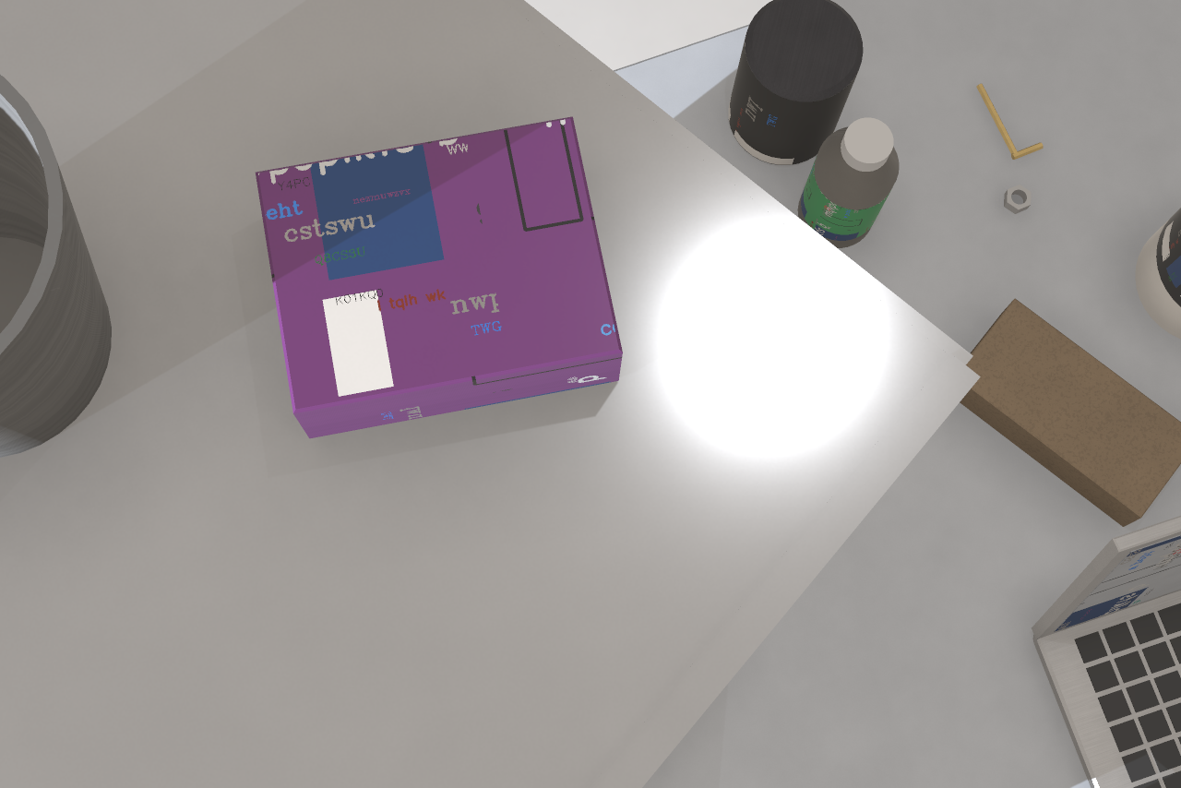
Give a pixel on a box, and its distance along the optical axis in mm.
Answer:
[438, 278], 401 mm

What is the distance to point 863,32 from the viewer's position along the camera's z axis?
113.4cm

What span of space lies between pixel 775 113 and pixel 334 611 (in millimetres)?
689

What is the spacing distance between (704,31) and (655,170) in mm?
1652

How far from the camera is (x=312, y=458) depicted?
0.42 metres

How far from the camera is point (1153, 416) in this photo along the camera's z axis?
1031mm

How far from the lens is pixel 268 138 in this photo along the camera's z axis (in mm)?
439

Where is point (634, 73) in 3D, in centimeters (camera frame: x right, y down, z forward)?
(3.0, -22.2, 112.2)

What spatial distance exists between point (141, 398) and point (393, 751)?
0.11m

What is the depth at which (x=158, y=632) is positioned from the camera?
1.330 ft

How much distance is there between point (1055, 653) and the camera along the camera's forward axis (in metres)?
1.01

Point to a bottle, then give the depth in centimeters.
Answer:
[850,182], 100.2 centimeters

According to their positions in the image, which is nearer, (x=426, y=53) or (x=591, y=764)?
(x=591, y=764)

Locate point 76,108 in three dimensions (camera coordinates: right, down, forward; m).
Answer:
(-0.140, -0.077, 0.440)

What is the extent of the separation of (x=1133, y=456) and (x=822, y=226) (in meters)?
0.24

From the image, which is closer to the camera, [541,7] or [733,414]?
[733,414]

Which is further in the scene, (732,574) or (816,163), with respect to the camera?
(816,163)

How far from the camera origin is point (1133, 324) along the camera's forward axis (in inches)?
42.66

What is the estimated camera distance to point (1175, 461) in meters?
1.02
